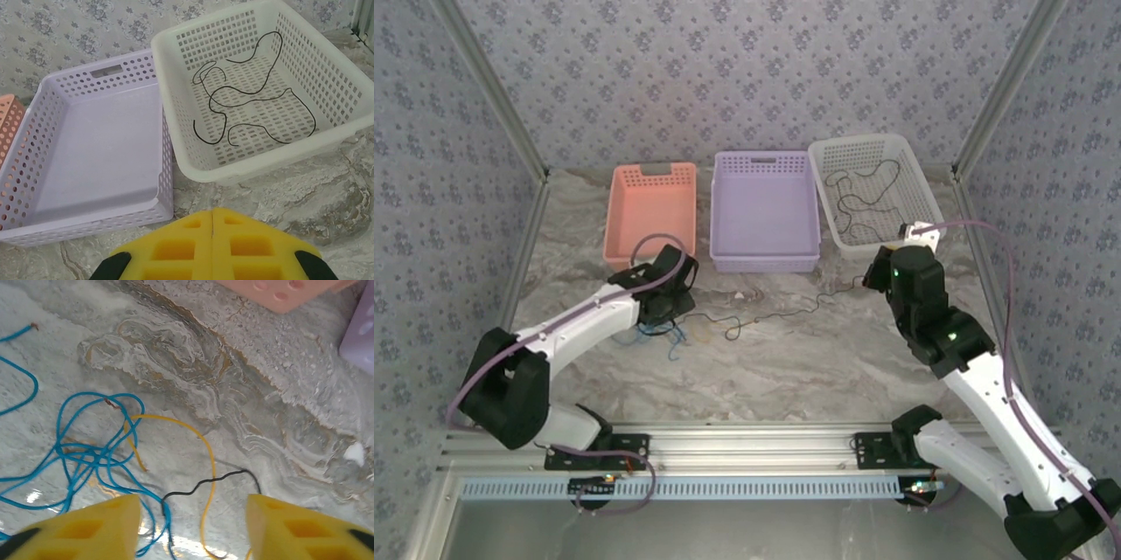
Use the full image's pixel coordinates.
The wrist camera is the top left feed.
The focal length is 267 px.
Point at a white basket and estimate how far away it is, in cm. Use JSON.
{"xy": [276, 156], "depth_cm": 29.5}
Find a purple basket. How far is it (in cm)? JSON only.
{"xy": [99, 143], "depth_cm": 50.3}
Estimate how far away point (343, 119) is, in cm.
38.2
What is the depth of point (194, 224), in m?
0.080
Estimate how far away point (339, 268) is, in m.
0.305
